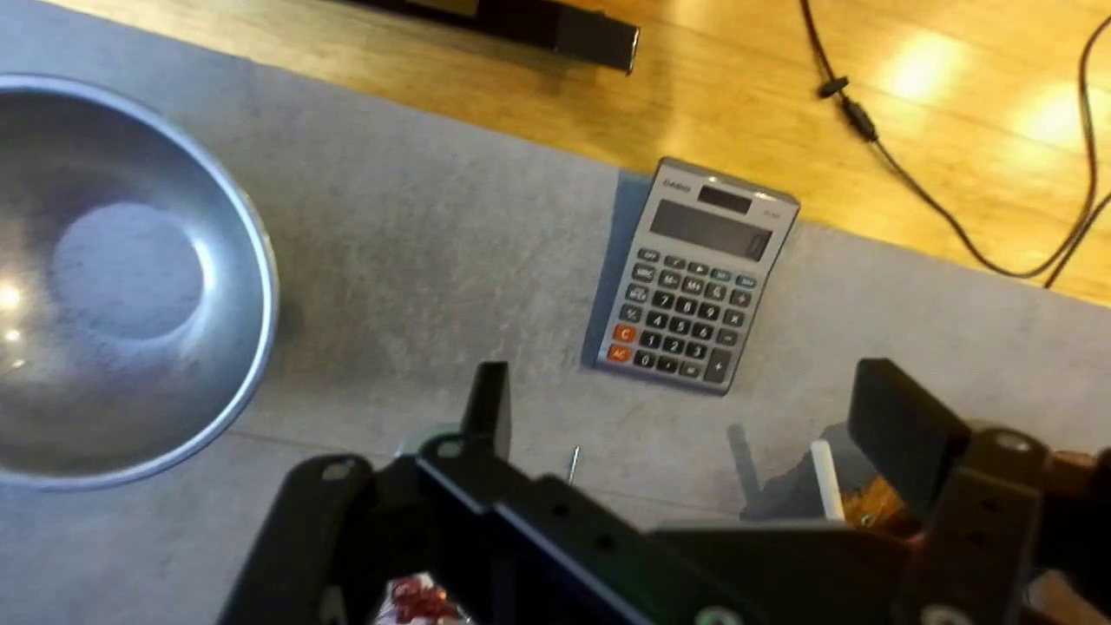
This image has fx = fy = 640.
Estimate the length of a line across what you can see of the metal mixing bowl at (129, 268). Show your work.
Real size ~ 18.1 cm
Opposite edges: (138, 105), (138, 477)
Size in the image = 477 - 105 = 372 px
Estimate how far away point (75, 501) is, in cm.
39.6
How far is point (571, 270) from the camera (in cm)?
42.5
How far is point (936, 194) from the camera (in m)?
0.511
